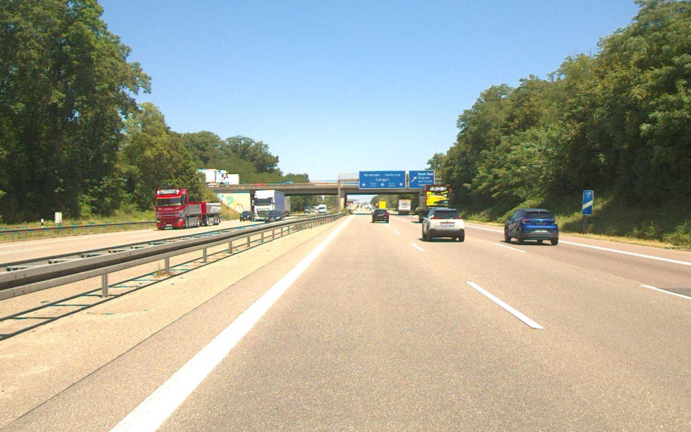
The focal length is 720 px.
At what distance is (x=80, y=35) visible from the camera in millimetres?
76657

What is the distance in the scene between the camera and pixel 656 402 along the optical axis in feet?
18.7

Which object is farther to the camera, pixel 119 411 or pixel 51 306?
pixel 51 306

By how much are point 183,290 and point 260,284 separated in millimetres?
1647

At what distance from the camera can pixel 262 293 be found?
13324 millimetres

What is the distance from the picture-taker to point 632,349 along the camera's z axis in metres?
7.97

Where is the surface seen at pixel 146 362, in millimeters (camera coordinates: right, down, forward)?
(-2033, 1421, 7461)

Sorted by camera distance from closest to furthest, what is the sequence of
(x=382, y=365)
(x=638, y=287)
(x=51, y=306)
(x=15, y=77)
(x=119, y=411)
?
(x=119, y=411), (x=382, y=365), (x=51, y=306), (x=638, y=287), (x=15, y=77)

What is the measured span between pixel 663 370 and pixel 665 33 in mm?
42554

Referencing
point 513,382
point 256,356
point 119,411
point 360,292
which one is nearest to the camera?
point 119,411

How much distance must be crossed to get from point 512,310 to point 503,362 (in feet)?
12.5

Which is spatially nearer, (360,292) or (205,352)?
(205,352)

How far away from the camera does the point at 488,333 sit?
8.93 metres

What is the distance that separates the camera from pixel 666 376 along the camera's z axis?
6610 millimetres

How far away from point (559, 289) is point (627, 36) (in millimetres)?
36468

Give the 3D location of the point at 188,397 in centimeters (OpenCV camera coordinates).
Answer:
(-129, 143, 603)

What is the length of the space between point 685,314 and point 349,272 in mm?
8549

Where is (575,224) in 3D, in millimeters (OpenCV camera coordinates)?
(16822, 566, 51634)

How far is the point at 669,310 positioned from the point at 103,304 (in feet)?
30.1

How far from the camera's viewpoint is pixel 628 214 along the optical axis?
4528 centimetres

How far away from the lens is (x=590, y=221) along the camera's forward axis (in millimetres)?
50707

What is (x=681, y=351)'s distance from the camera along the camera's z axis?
789 cm

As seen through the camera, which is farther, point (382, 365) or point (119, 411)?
point (382, 365)
